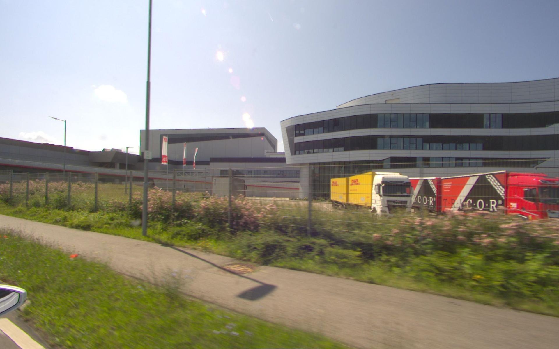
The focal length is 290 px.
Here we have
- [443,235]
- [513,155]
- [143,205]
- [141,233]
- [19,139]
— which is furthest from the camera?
[19,139]

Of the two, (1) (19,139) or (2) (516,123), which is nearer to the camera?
(2) (516,123)

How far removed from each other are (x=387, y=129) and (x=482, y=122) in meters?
17.5

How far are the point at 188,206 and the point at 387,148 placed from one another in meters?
51.9

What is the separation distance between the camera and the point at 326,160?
199ft

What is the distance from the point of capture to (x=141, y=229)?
367 inches

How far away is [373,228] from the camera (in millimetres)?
6674

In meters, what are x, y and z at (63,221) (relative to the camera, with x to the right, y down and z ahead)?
(-8.49, 1.56, 11.20)

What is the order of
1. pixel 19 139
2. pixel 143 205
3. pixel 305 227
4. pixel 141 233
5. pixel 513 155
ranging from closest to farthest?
pixel 305 227
pixel 141 233
pixel 143 205
pixel 513 155
pixel 19 139

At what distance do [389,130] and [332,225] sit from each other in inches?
2095

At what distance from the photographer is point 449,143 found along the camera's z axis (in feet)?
178

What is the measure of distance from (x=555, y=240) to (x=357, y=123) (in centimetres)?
5456

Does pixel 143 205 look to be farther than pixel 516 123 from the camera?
No

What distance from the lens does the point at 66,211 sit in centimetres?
1213

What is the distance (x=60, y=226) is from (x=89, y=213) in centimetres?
124

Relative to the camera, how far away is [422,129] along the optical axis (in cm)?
5444

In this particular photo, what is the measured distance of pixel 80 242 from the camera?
735 centimetres

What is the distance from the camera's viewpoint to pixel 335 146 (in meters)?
59.6

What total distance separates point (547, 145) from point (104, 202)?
226 feet

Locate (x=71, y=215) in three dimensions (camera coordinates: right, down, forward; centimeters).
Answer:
(-819, 137, 1123)

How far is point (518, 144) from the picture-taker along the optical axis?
174 feet

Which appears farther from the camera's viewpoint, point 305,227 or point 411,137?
point 411,137

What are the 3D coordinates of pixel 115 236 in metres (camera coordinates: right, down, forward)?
(-4.83, 1.61, 8.42)
